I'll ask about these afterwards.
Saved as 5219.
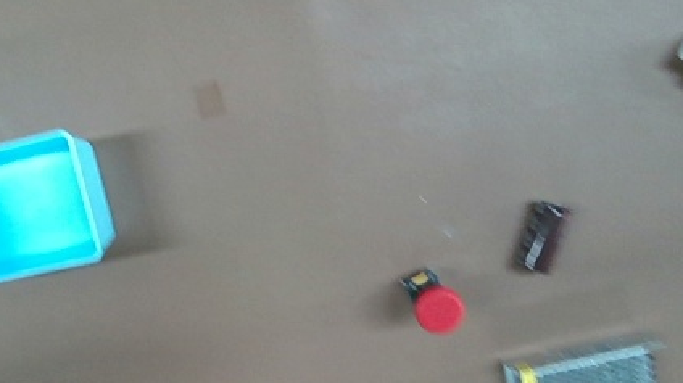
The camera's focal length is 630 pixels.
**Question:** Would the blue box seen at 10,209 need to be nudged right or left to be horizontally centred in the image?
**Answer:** right

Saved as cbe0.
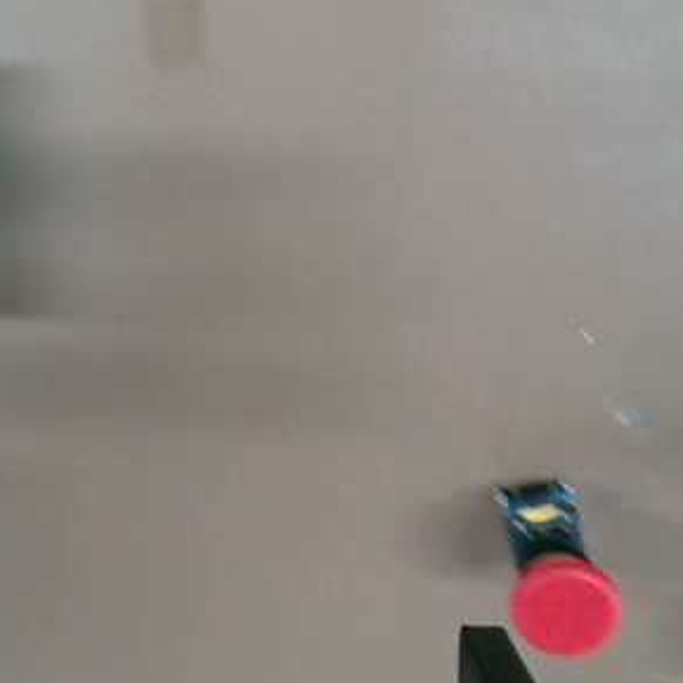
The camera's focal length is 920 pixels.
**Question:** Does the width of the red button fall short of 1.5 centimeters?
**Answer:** no

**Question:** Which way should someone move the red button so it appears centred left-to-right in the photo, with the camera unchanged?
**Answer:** left

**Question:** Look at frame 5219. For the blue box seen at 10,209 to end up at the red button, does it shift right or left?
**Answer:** right

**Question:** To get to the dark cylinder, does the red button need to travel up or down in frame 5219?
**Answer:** up

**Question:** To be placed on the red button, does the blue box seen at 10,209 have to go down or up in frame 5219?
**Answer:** down

